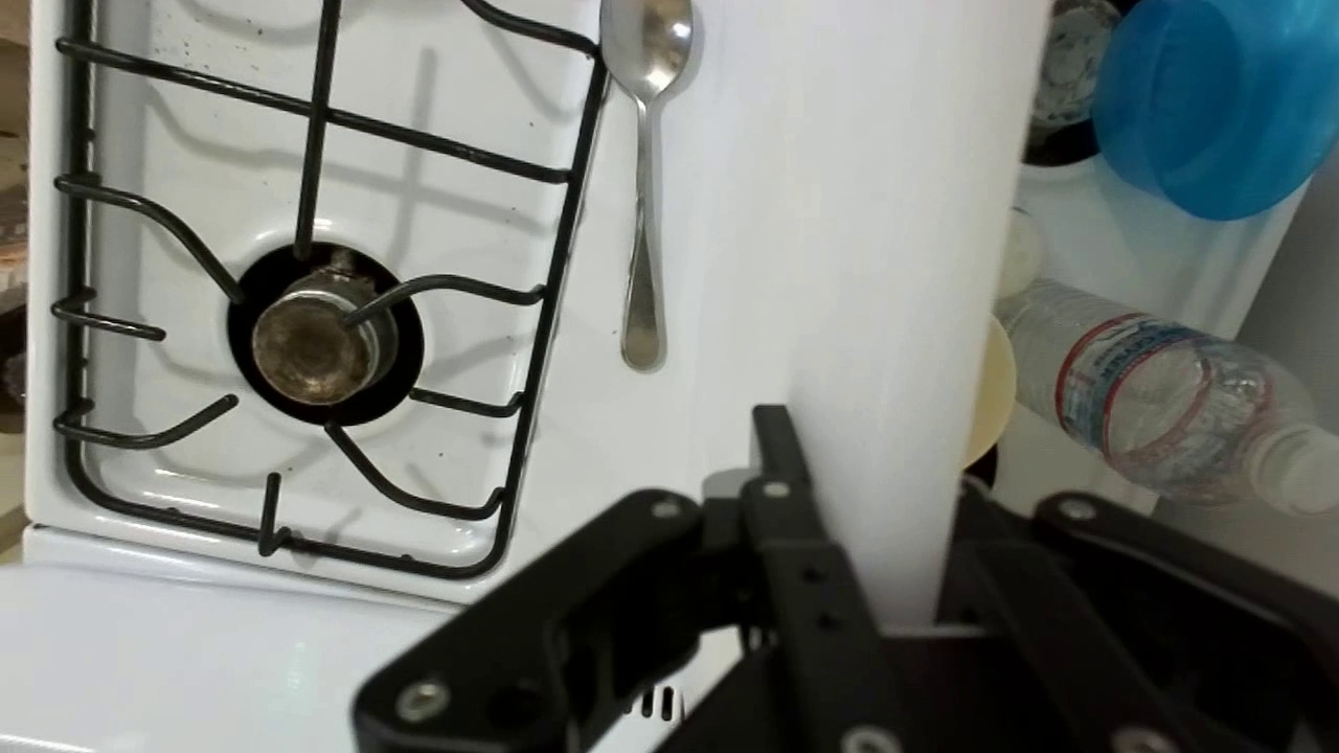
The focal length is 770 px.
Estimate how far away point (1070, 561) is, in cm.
11.4
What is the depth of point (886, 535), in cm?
10.8
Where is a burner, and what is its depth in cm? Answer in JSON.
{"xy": [332, 372], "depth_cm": 40.1}
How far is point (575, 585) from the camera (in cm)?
10.1
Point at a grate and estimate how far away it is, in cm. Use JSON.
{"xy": [81, 186], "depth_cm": 34.4}
